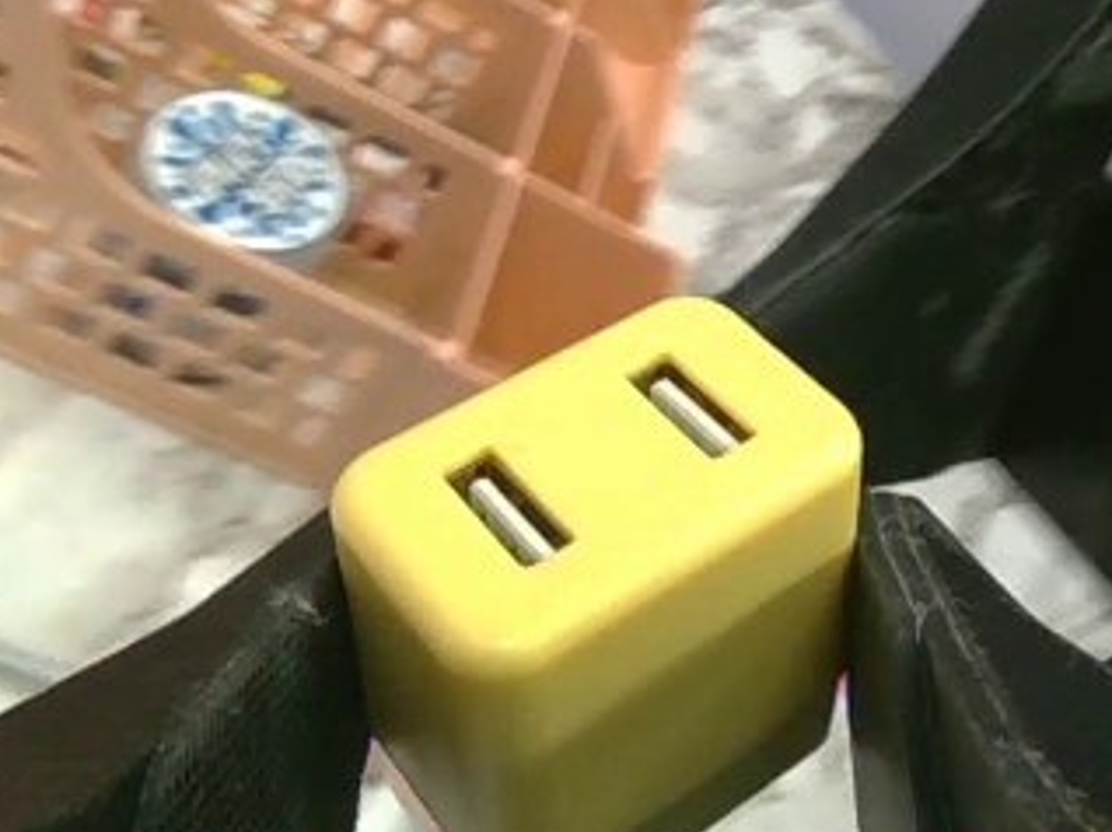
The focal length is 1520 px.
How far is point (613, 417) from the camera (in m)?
0.124
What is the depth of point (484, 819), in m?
0.123
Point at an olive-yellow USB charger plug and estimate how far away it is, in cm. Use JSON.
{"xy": [596, 533], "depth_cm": 11.5}
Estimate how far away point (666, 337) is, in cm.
13.1
